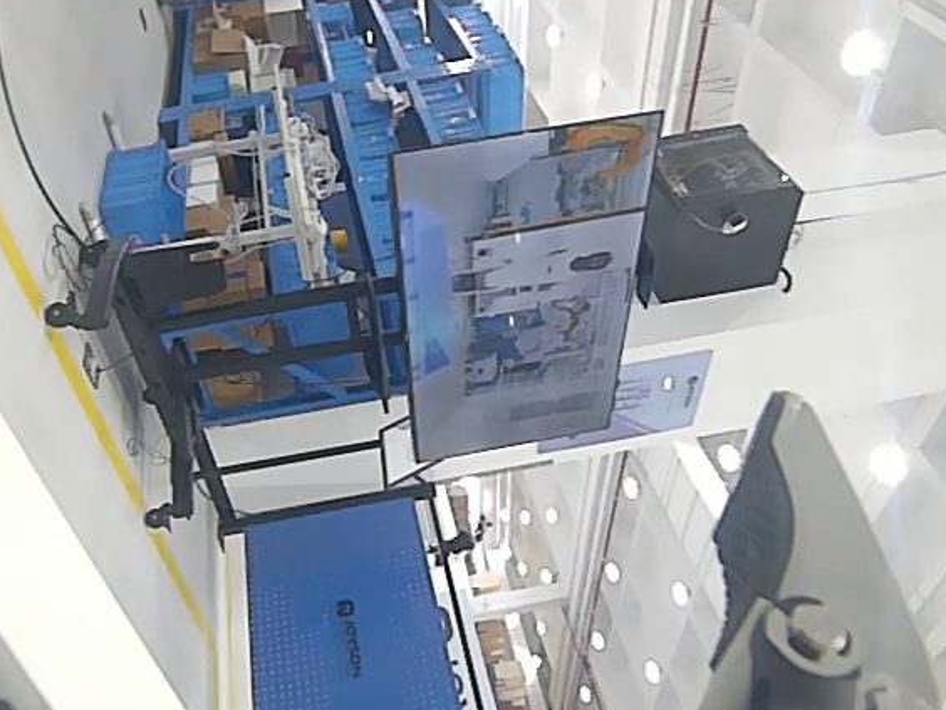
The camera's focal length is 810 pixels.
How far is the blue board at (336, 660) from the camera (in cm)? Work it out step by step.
Physical size ≈ 90.9 cm
Edge pixels: (252, 678), (444, 639)
Apparent size = √((444 − 252)² + (678 − 639)²) = 196 px
Distance from the camera = focal length × physical size ÷ apparent size = 810 × 90.9 ÷ 196 = 375.7 cm
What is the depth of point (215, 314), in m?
2.849
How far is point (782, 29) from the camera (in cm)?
500.6
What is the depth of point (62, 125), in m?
2.682
